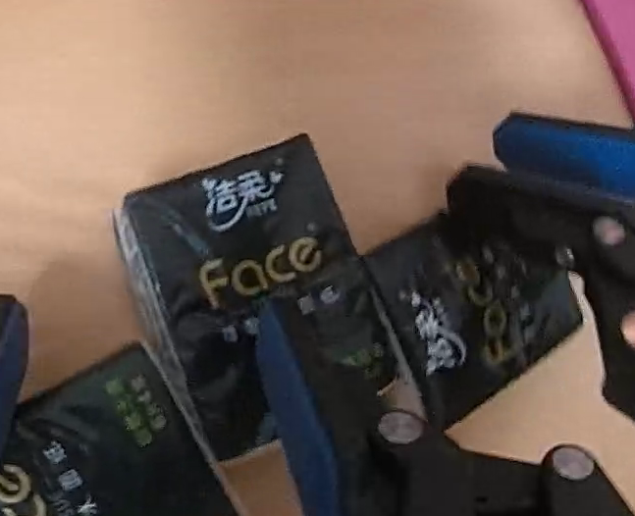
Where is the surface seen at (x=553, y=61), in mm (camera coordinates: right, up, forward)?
(96, 70, 215)

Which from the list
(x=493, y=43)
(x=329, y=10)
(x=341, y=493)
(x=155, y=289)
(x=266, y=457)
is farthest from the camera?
(x=493, y=43)

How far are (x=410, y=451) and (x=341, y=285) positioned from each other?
0.062 meters

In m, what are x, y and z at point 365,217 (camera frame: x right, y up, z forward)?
(0.013, 0.011, 0.164)

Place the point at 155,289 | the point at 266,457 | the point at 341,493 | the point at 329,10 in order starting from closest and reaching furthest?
the point at 341,493 → the point at 155,289 → the point at 266,457 → the point at 329,10

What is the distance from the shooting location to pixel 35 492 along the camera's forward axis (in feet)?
0.317

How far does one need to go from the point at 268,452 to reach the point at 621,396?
81 mm

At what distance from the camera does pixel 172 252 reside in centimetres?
12.3

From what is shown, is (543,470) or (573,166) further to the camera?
(573,166)

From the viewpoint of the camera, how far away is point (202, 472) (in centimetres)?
11.3

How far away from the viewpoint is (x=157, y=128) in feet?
0.469

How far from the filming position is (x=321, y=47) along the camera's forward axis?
16.9cm

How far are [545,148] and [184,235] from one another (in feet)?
0.334

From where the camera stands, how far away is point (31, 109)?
5.12 inches

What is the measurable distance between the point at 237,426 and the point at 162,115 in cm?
7.8

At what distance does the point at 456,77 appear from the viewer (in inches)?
7.46

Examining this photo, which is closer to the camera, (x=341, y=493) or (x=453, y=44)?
(x=341, y=493)

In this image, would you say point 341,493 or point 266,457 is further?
point 266,457

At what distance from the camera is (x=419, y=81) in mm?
182

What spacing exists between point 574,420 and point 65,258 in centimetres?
16.6

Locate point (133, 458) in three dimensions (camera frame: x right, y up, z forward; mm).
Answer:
(-33, -39, 107)

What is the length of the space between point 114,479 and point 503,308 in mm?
110

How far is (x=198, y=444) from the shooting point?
114 mm
